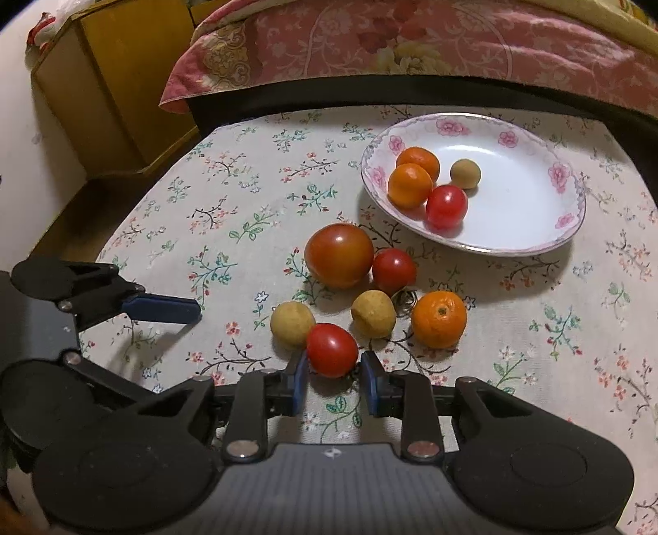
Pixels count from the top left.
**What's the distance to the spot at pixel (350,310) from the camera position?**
Approximately 8 inches.

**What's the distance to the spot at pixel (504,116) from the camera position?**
Approximately 11 inches.

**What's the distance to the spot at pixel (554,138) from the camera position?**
Approximately 10 inches.

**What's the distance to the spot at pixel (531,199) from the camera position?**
Approximately 8 inches.

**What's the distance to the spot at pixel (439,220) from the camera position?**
Approximately 8 inches.

